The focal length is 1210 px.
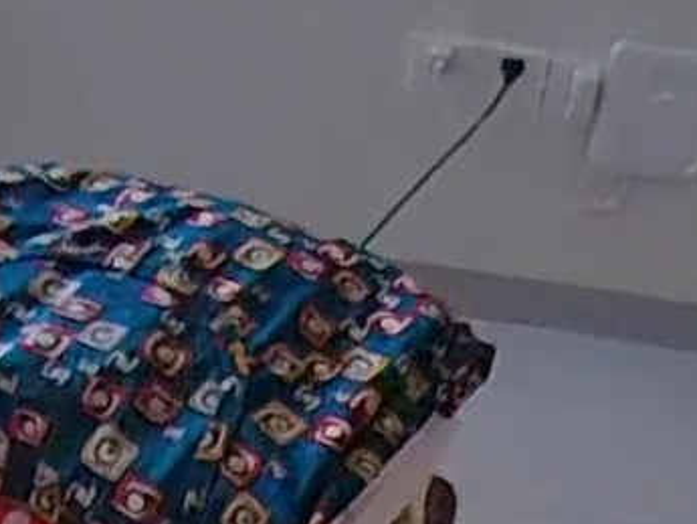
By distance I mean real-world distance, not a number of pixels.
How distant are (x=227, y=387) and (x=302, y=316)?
0.162 ft

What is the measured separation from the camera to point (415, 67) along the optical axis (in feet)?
4.70

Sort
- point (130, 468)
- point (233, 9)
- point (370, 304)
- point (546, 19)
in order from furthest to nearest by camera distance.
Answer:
point (233, 9)
point (546, 19)
point (370, 304)
point (130, 468)

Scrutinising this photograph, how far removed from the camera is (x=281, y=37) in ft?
4.82

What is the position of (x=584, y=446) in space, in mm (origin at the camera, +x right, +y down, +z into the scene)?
(314, 244, 1616)

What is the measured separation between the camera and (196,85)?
164.0cm

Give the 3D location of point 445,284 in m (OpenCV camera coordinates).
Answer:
(0.126, 0.029, 1.578)

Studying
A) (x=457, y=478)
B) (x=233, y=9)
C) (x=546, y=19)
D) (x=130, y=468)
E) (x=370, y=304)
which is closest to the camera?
(x=130, y=468)

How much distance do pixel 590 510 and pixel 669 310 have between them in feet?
0.92

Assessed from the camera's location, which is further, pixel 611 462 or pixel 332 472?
pixel 611 462

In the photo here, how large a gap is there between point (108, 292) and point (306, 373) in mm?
89

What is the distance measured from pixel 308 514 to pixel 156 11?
1.18m

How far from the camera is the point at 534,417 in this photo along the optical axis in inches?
62.34

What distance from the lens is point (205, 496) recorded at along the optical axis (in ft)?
1.42

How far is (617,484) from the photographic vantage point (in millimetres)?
1629

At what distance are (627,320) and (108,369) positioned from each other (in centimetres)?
124.0

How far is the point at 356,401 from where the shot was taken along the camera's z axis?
1.541ft

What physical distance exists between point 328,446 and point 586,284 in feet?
3.80

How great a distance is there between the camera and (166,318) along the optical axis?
479mm

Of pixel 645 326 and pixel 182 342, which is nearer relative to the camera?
pixel 182 342

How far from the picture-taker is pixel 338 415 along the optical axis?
1.518ft

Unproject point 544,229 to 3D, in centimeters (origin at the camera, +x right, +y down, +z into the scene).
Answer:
(23.7, -3.9, 147.7)

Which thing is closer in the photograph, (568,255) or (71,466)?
(71,466)
